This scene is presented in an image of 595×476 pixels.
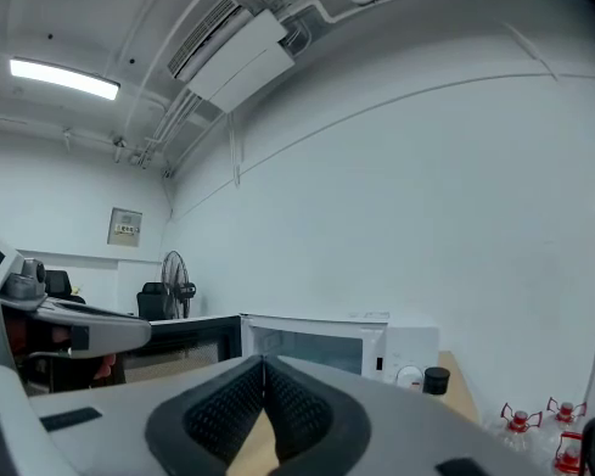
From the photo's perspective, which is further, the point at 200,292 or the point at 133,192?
the point at 133,192

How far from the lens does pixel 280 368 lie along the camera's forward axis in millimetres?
82

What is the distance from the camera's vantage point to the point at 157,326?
0.261 metres

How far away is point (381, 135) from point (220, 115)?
6.219 feet

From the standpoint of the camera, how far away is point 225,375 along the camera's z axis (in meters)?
0.068

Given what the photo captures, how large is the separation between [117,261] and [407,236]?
316.3cm

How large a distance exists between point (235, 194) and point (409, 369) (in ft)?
5.651

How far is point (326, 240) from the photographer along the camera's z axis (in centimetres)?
108.0

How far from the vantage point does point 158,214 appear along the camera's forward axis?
2425mm

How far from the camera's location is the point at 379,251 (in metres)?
0.917

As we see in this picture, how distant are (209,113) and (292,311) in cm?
250.4

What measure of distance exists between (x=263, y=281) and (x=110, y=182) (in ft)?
9.139

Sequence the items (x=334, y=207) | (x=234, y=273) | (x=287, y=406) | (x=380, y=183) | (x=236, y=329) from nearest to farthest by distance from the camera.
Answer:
(x=287, y=406)
(x=236, y=329)
(x=380, y=183)
(x=334, y=207)
(x=234, y=273)

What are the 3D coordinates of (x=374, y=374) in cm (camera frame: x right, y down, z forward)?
(14.3, 23.0, 26.4)

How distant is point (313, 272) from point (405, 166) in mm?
776

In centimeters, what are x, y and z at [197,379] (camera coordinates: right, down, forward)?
(-4.3, 6.3, 6.0)

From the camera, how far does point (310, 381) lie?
0.226 ft

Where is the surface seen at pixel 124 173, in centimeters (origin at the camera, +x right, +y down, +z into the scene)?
(-257.4, -109.9, 205.0)

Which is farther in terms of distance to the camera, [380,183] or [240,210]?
[240,210]

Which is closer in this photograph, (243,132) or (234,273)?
(234,273)

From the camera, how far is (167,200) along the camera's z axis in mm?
2575

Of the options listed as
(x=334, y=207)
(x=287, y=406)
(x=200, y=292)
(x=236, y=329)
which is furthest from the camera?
(x=200, y=292)

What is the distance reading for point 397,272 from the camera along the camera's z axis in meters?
0.847
